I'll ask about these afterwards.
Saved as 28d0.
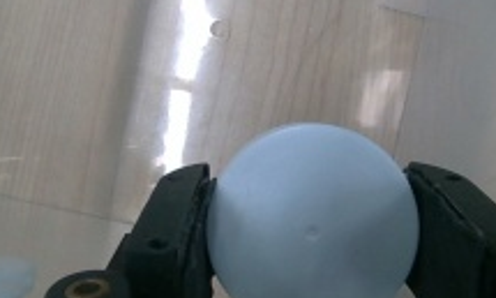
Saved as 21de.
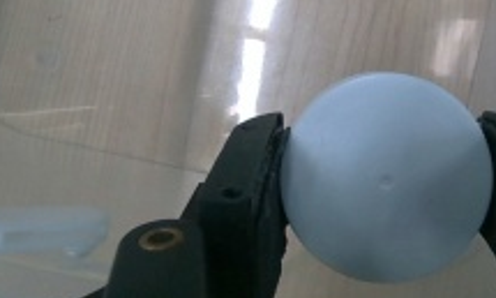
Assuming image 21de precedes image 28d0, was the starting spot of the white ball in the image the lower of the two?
no
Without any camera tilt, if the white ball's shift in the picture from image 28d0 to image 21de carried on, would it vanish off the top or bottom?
top
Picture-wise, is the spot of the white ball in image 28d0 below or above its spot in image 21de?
below
